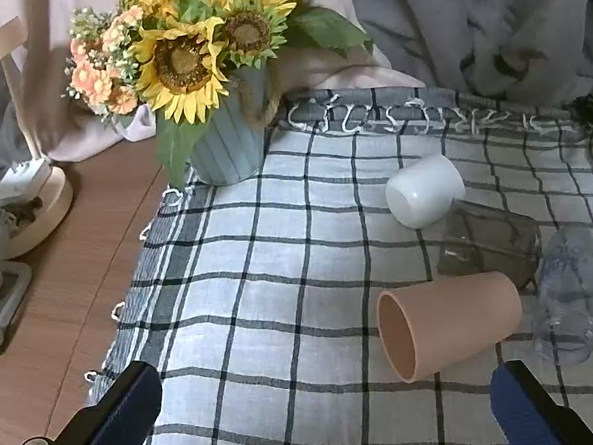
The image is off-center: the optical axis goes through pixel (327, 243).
Query: What are the camera-frame x, y, z coordinates of the white cup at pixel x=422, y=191, in cm? The axes are x right, y down, z forward.
Result: (9.7, -5.9, 39.2)
